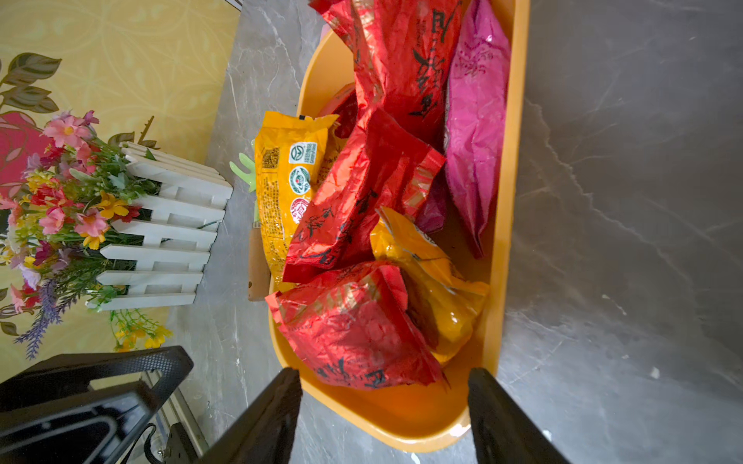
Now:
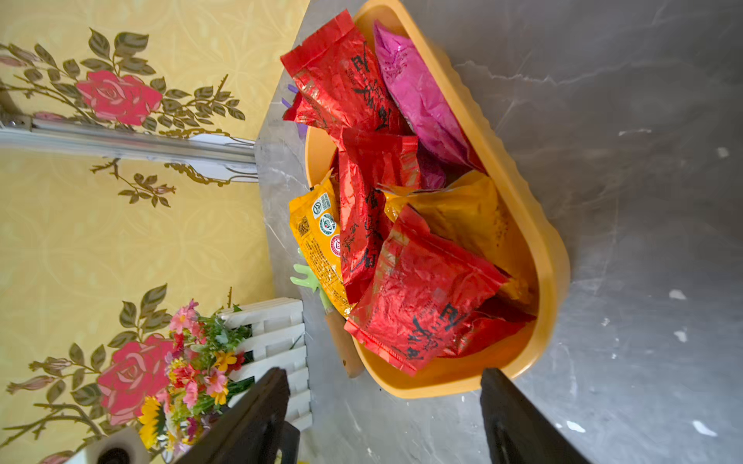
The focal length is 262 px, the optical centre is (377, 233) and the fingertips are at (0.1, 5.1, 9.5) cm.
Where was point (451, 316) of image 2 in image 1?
[376, 380]
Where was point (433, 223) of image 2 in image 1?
[412, 292]
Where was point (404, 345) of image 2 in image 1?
[318, 365]
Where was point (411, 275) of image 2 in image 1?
[361, 326]
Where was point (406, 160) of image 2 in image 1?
[420, 176]
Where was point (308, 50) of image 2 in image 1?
out of view
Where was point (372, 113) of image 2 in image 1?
[416, 94]
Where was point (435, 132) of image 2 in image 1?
[465, 175]
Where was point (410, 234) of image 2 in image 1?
[384, 291]
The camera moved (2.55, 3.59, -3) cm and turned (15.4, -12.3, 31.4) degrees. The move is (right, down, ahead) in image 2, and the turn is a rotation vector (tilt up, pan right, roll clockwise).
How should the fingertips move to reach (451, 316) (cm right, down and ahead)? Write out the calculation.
Match in image 1: (376, 380)
Lens distortion: small
Without the rotation = (376, 380) rotated by (-15.4, 12.3, -31.4) degrees = (560, 456)
Disparity in y = 456 − 316 = 140 px
Pixels from centre = 456 − 233 = 223 px
Depth = (focal length × move down − pixels from centre × move ahead) ÷ disparity = (262 × 3.59 − 223 × (-3)) ÷ 140 = (940.58 − (-669)) ÷ 140 = 1609.58 ÷ 140 = 11.5 cm
Right of the camera ≈ 3.2 cm
Down from the camera ≈ 3.4 cm
From the fingertips = (right, down, depth) − fingertips = (3.2, 3.4, 11.5) − (0.1, 5.1, 9.5) = (3.1, -1.7, 2.0) cm
Is that point where the fingertips would close? no
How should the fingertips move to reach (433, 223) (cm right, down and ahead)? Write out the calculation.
Match in image 1: (412, 292)
Lens distortion: small
Without the rotation = (412, 292) rotated by (-15.4, 12.3, -31.4) degrees = (527, 327)
Disparity in y = 327 − 223 = 104 px
Pixels from centre = 327 − 233 = 94 px
Depth = (focal length × move down − pixels from centre × move ahead) ÷ disparity = (262 × 3.59 − 94 × (-3)) ÷ 104 = (940.58 − (-282)) ÷ 104 = 1222.58 ÷ 104 = 11.8 cm
Right of the camera = (x − centre x) × depth ÷ focal length = (433 − 377) × 11.8 ÷ 262 = 2.5 cm
Down from the camera = (y − centre y) × depth ÷ focal length = (223 − 233) × 11.8 ÷ 262 = -0.5 cm
From the fingertips = (right, down, depth) − fingertips = (2.5, -0.5, 11.8) − (0.1, 5.1, 9.5) = (2.4, -5.6, 2.3) cm
Is that point where the fingertips would close? no
